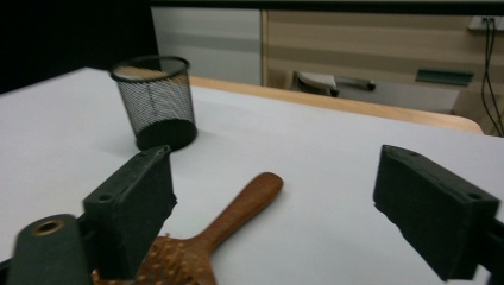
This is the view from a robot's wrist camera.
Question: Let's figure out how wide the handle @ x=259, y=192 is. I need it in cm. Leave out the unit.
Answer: 2.1

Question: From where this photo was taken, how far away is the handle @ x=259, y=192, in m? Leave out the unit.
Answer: 0.237

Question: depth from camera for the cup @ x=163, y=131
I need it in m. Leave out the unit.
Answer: 0.306

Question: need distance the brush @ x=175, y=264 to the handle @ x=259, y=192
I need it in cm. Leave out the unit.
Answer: 9.3

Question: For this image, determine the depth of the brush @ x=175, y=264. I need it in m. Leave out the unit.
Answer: 0.175

